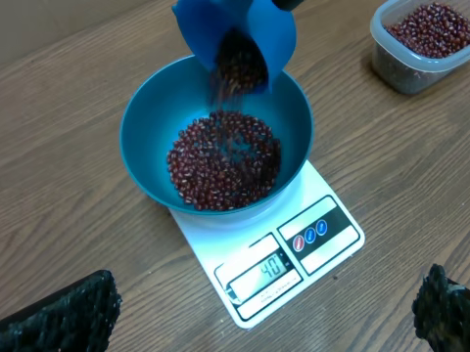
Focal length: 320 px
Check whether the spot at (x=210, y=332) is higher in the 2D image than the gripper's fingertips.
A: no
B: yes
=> A: no
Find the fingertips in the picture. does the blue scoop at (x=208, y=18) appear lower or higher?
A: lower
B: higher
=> B: higher
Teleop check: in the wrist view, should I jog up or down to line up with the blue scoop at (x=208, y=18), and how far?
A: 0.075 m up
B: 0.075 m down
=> A: 0.075 m up
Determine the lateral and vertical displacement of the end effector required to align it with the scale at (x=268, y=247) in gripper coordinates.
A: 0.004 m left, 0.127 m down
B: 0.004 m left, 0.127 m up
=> A: 0.004 m left, 0.127 m down
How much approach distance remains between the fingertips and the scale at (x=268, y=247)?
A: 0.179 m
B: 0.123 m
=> A: 0.179 m
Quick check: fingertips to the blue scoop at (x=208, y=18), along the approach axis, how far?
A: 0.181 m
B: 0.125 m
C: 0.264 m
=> A: 0.181 m
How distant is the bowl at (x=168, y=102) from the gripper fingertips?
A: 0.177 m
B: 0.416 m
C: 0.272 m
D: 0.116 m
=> C: 0.272 m
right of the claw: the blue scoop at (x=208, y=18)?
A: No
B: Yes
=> A: No
